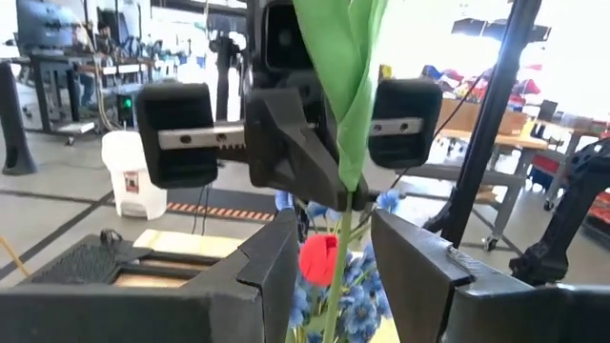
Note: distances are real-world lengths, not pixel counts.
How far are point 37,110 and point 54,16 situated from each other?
3.286ft

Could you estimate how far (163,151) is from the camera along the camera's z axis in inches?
6.74

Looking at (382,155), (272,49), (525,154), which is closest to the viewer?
(272,49)

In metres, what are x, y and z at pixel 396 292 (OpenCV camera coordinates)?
(0.025, 0.033, 0.086)

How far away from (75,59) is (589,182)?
14.470 feet

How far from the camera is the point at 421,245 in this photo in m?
0.08

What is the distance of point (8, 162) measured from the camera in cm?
261.3

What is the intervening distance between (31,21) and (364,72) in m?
4.30

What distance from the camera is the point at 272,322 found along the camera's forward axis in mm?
66

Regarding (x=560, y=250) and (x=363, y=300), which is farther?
(x=560, y=250)

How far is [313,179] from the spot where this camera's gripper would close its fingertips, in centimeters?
4.2

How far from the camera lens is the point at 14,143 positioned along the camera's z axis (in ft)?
8.49

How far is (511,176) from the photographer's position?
2.47 m

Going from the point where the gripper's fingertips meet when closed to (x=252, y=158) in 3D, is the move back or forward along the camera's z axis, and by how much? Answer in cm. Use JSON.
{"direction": "forward", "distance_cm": 6.5}

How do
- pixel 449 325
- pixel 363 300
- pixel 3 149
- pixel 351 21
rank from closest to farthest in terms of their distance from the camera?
pixel 449 325
pixel 351 21
pixel 363 300
pixel 3 149

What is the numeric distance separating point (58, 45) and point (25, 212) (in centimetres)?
209.0

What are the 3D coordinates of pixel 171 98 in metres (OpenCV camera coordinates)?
(-0.071, -0.040, 0.160)

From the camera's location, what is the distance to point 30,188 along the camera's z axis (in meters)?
2.48

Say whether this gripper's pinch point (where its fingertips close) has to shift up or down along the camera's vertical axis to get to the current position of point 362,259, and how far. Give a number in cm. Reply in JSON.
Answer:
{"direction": "down", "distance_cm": 7.0}

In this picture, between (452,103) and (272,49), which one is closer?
(272,49)

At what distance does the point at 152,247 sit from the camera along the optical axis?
79.3 cm

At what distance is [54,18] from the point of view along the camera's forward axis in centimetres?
319.7

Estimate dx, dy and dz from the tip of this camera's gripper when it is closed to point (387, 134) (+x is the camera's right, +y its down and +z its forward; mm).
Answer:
(43, -45, 94)

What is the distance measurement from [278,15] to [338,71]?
0.09 m

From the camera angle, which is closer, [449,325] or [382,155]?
[449,325]

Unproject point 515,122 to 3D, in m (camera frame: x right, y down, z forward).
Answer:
(1.540, -0.388, 2.267)

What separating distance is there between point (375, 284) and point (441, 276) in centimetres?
25.7
